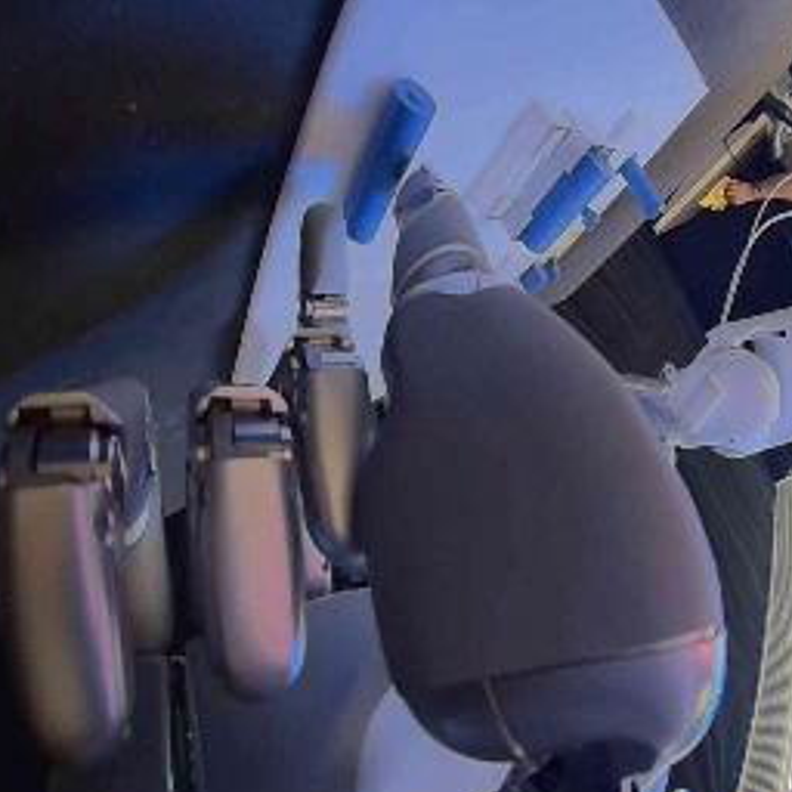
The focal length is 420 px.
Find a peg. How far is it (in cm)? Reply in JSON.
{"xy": [385, 159], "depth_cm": 12.2}
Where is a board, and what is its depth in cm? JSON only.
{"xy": [484, 7], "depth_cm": 11.2}
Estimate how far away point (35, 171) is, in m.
0.07
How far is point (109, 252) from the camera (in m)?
0.10
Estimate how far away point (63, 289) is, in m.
0.10
